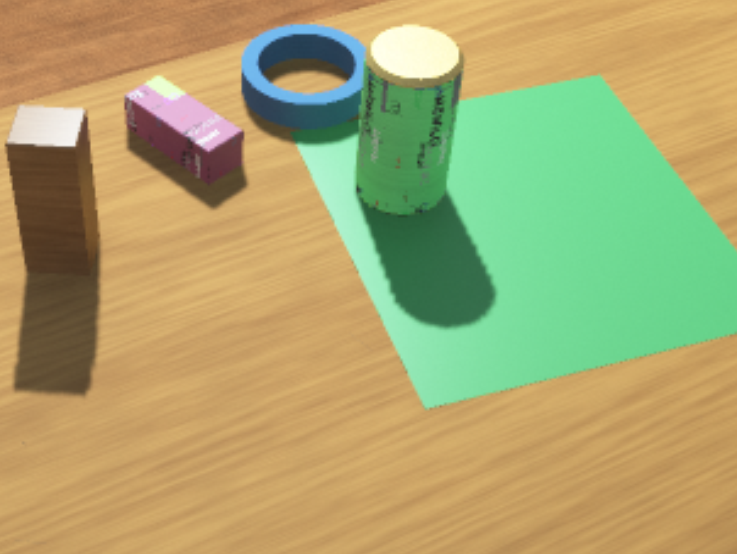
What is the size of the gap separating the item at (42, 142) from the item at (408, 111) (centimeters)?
18.5 cm.
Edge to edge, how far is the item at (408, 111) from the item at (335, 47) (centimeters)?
4.9 cm.
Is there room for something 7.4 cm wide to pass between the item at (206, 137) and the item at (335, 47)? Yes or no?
No.
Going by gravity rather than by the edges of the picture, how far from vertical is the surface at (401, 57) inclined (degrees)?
90 deg.
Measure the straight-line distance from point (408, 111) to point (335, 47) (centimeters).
19.9 cm.
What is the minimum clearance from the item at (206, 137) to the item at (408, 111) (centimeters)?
8.3 cm.
